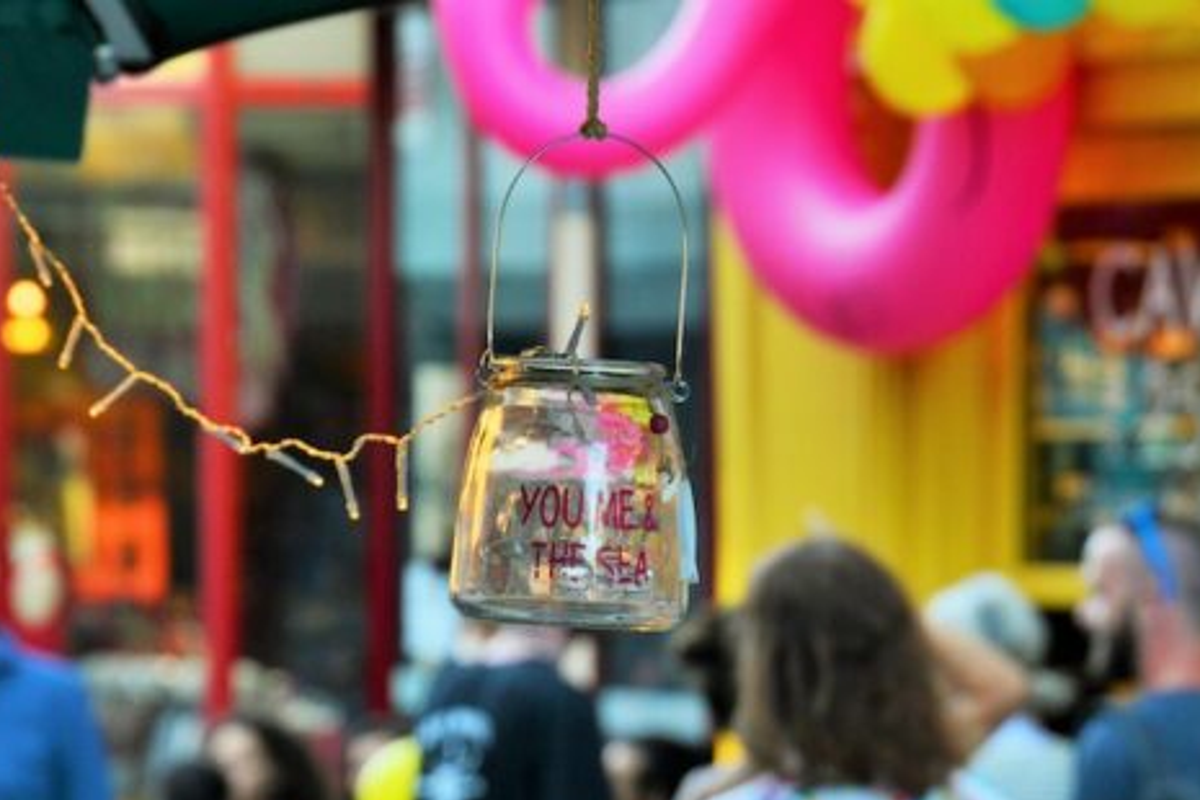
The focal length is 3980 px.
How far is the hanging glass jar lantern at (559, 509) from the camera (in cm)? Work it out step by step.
Edge pixels: (573, 356), (573, 630)
True size ≈ 24.7 cm
Size in pixels = 630 - 356 = 274 px
Distance = focal length · true size / size in pixels = 3980 · 24.7 / 274 = 358.8 cm
